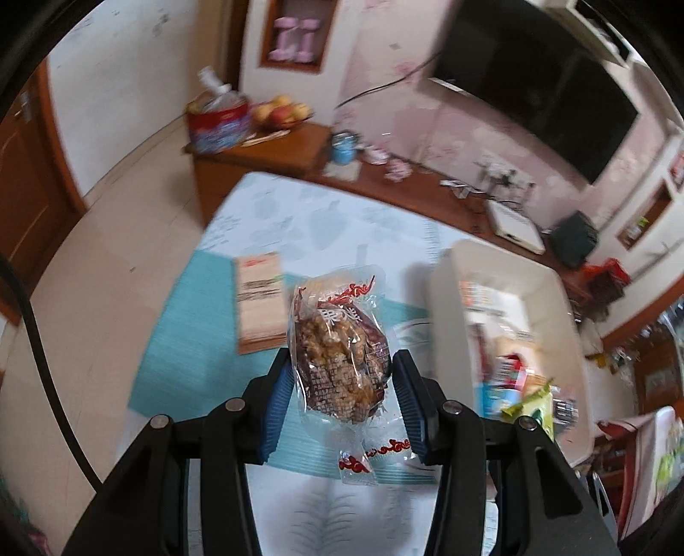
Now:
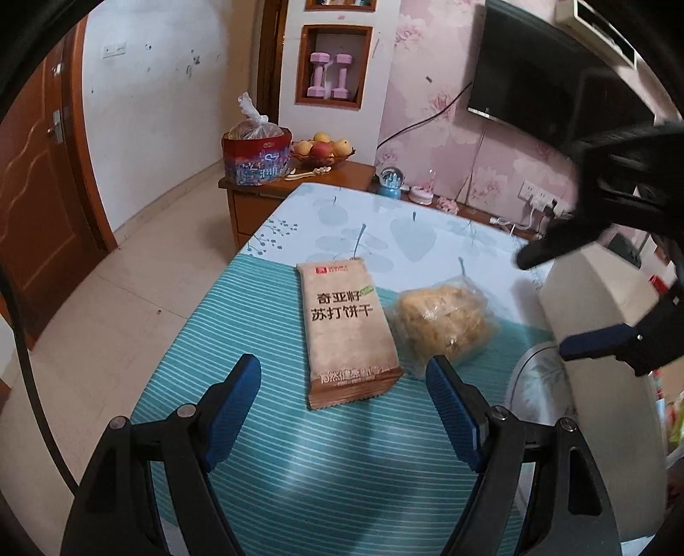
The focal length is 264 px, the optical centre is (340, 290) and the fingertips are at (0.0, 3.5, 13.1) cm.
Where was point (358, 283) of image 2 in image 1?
[272, 273]
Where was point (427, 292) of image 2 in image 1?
[316, 282]
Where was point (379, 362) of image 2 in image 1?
[278, 328]
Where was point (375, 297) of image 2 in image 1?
[283, 283]
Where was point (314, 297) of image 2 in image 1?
[243, 284]
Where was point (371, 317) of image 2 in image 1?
[278, 298]
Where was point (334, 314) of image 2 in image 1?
[255, 296]
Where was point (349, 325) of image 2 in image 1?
[263, 304]
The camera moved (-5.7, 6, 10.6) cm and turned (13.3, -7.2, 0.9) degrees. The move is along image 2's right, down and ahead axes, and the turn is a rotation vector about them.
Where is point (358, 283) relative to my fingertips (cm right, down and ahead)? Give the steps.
Same point in image 1: (272, 273)
Lens distortion: small
Corrected for the turn = (272, 273) rotated by (-13.3, 7.2, -0.9) degrees = (306, 335)
Parallax in x = 306 - 358 = -52 px
Pixels from centre = 306 - 340 = -34 px
Depth = (focal length * move right - pixels from centre * move ahead) / parallax = (264 * (-5.7) - (-34) * 10.6) / (-52) = (-1504.8 - (-360.4)) / (-52) = -1144.4 / (-52) = 22.0 cm
Right of the camera = (x - centre x) * depth / focal length = (358 - 340) * 22.0 / 264 = 1.5 cm
Down from the camera = (y - centre y) * depth / focal length = (283 - 290) * 22.0 / 264 = -0.6 cm
From the fingertips = (right, down, depth) - fingertips = (1.5, -0.6, 22.0) - (0.0, 3.5, 13.1) = (1.5, -4.1, 8.9) cm
If I closed now, would that point be between the fingertips? no
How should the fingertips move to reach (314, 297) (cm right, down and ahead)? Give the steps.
Same point in image 1: (243, 284)
Lens distortion: small
Corrected for the turn = (243, 284) rotated by (-13.3, 7.2, -0.9) degrees = (278, 347)
Parallax in y = 347 - 297 = 50 px
Pixels from centre = 347 - 290 = 57 px
Depth = (focal length * move down - pixels from centre * move ahead) / parallax = (264 * 6 - 57 * 10.6) / 50 = (1584 - 604.2) / 50 = 979.8 / 50 = 19.6 cm
Right of the camera = (x - centre x) * depth / focal length = (314 - 340) * 19.6 / 264 = -1.9 cm
Down from the camera = (y - centre y) * depth / focal length = (297 - 290) * 19.6 / 264 = 0.5 cm
From the fingertips = (right, down, depth) - fingertips = (-1.9, 0.5, 19.6) - (0.0, 3.5, 13.1) = (-1.9, -3.0, 6.5) cm
If I closed now, would that point be between the fingertips? no
